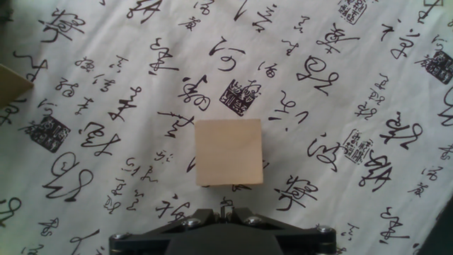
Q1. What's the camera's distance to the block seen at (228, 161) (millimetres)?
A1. The block seen at (228, 161) lies at roughly 286 mm from the camera.

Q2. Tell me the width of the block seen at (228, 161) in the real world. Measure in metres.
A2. The width of the block seen at (228, 161) is 0.059 m.

